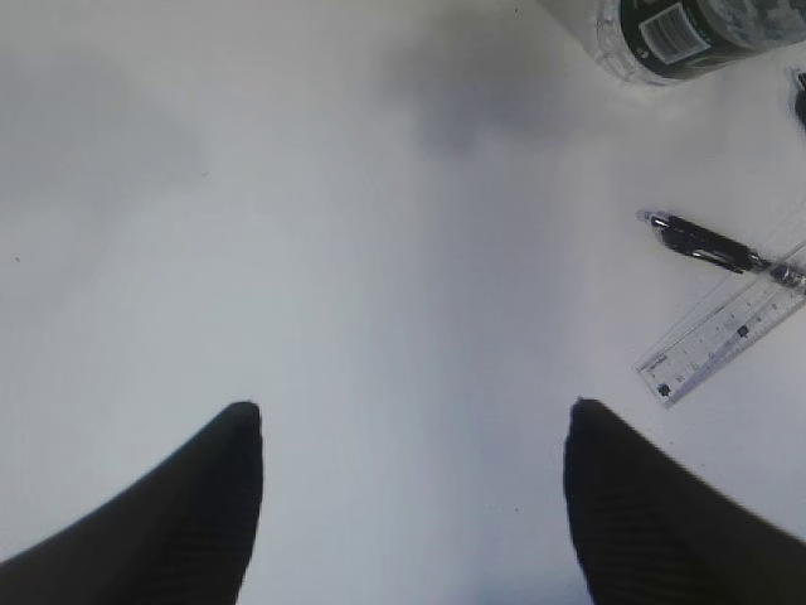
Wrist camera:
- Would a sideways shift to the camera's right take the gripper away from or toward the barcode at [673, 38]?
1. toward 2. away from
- 1
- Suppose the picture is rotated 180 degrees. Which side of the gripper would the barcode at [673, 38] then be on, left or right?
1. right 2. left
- 2
